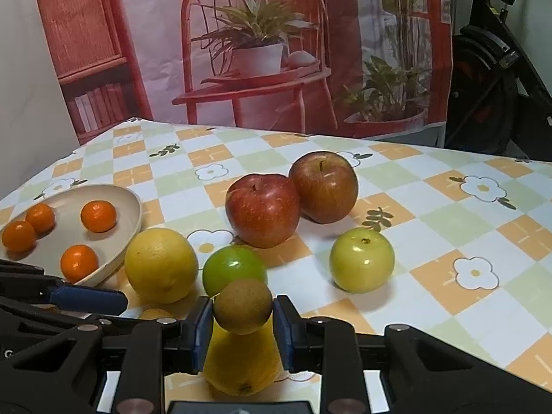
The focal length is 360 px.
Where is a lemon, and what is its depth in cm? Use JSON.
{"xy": [160, 262], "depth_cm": 24.3}
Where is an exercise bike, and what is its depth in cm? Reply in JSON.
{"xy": [490, 114], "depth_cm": 102.5}
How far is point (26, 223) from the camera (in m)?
0.349
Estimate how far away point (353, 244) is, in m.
0.236
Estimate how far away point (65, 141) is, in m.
1.136
